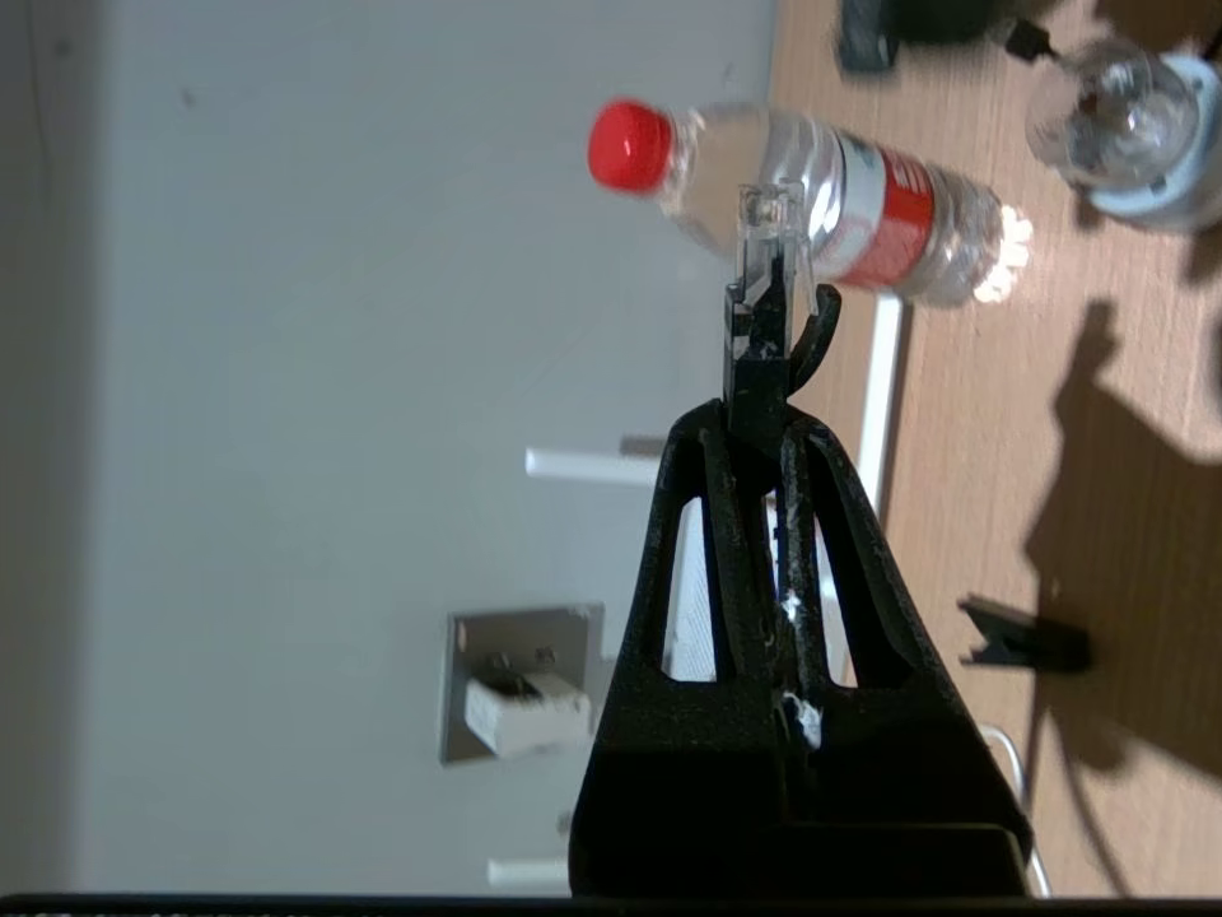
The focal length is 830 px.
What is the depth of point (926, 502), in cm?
49.4
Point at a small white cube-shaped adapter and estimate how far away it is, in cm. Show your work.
Position in the image: (532, 717)
Opposite edges: (524, 674), (531, 751)
Size in the image = √((531 - 524)² + (751 - 674)²) = 77 px
Real size ≈ 4.5 cm
Distance from the camera = focal length × real size / size in the image = 830 × 4.5 / 77 = 48.5 cm
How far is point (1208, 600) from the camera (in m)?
0.360
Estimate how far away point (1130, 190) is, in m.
0.326
